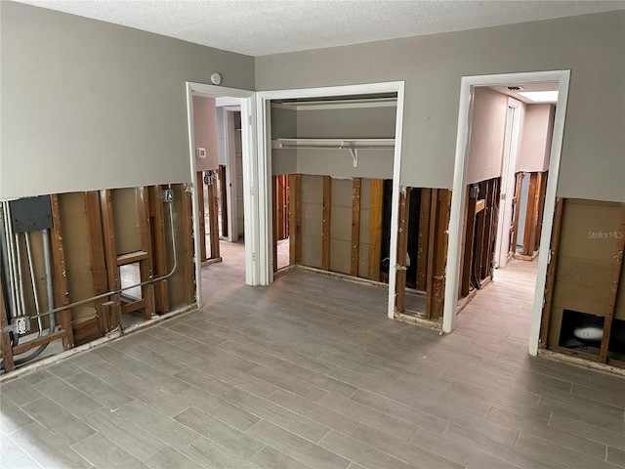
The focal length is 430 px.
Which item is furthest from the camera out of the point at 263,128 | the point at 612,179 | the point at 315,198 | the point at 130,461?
the point at 315,198

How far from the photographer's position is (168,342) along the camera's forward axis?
362 centimetres

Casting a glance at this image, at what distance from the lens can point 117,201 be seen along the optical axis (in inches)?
141

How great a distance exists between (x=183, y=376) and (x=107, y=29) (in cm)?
261

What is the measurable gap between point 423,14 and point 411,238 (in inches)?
97.6

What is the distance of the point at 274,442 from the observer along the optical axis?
2.45 metres

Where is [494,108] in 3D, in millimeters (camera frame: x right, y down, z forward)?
(1865, -1285, 4449)

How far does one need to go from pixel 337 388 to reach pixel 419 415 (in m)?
0.58

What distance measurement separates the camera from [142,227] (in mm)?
3744

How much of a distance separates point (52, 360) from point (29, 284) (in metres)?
0.59

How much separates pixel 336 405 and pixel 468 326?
1.80 m

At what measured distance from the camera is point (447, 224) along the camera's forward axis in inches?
148

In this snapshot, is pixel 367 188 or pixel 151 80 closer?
pixel 151 80

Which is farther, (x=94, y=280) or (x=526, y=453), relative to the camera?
(x=94, y=280)

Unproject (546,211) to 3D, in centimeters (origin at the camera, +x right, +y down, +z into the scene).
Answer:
(175, -17, 326)

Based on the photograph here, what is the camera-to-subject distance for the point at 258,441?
2.45m

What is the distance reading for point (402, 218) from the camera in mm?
3928

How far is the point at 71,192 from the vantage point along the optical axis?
10.6 ft

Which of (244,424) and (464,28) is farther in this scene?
(464,28)

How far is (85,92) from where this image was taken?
10.4 feet

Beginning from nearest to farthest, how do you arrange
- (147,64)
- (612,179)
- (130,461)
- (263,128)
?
(130,461) → (612,179) → (147,64) → (263,128)

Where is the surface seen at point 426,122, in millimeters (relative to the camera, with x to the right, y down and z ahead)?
(960, -944, 3666)

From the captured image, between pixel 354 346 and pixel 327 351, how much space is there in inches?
9.8
